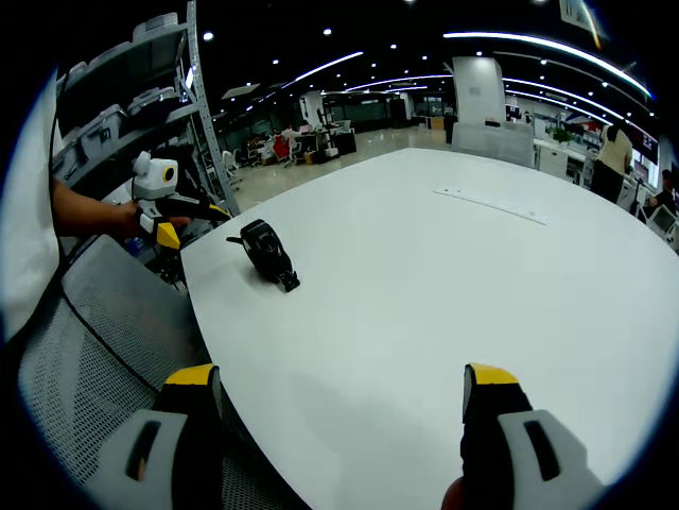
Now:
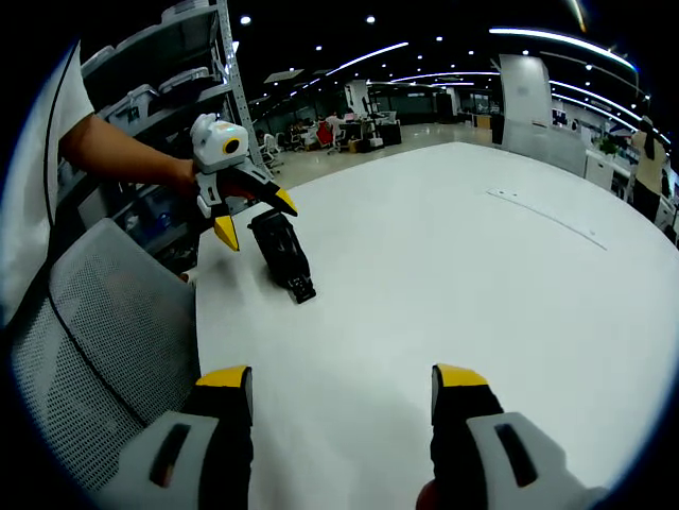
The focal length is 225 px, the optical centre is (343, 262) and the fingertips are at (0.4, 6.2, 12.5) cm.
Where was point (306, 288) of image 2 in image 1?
[292, 280]
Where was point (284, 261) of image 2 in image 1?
[272, 260]
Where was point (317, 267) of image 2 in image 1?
[296, 264]
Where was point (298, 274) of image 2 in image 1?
[283, 270]
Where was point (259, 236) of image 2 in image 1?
[248, 241]
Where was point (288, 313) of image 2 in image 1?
[278, 303]
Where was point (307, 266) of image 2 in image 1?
[289, 263]
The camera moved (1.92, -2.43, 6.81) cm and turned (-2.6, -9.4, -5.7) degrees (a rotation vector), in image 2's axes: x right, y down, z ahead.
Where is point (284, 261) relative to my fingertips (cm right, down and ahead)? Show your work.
Same point in image 1: (272, 260)
Lens distortion: too large to triangulate
Depth ≈ 25.5 cm
Right of the camera = (x − centre x) × depth ÷ focal length = (284 − 343) × 25.5 ÷ 225 = -6.7 cm
Down from the camera = (y − centre y) × depth ÷ focal length = (261 − 262) × 25.5 ÷ 225 = -0.1 cm
Offset = (right, down, depth) − fingertips = (-6.7, -0.1, 25.5) − (0.4, 6.2, 12.5) = (-7.1, -6.3, 13.0) cm
Between the fingers? no
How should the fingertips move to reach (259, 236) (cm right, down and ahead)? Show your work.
Same point in image 1: (248, 241)
Lens distortion: small
With the camera's turn undone = (248, 241) rotated by (2.6, 9.4, 5.7) degrees = (291, 225)
Disparity in x = 291 − 259 = 32 px
Pixels from centre = 291 − 343 = -52 px
Depth = (focal length × move right − pixels from centre × move ahead) ÷ disparity = (225 × 1.92 − (-52) × 6.81) ÷ 32 = (432 − (-354.12)) ÷ 32 = 786.12 ÷ 32 = 24.6 cm
Right of the camera ≈ -9.7 cm
Down from the camera ≈ -3.1 cm
Offset = (right, down, depth) − fingertips = (-9.7, -3.1, 24.6) − (0.4, 6.2, 12.5) = (-10.1, -9.3, 12.1) cm
Between the fingers? no
